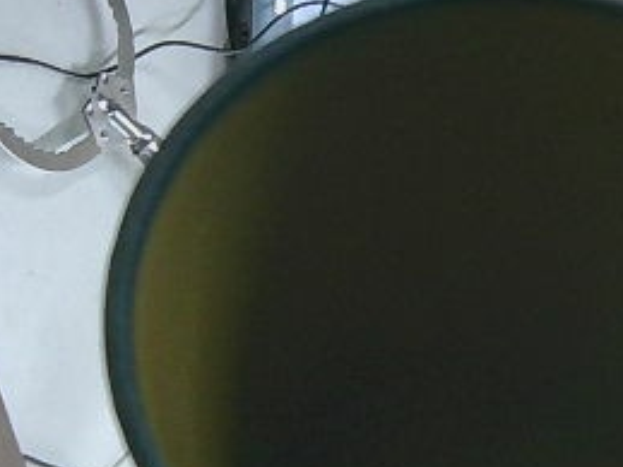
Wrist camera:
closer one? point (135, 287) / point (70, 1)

Of point (135, 287) and point (70, 1), the camera is closer to point (135, 287).

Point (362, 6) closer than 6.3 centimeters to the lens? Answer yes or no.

no

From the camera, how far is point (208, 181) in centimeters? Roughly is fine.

Point (208, 181) appears at a camera distance of 12 centimeters.

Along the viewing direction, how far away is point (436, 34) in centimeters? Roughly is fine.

The camera is separated from point (436, 34) by 12 centimeters.

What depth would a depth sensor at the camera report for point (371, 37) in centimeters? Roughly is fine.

Point (371, 37) is at a depth of 12 centimeters.

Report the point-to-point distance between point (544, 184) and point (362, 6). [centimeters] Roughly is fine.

The distance from point (544, 184) to point (362, 6) is 4 centimeters.

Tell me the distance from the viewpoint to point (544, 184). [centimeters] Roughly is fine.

Measured from the camera, point (544, 184) is 14 centimeters away.

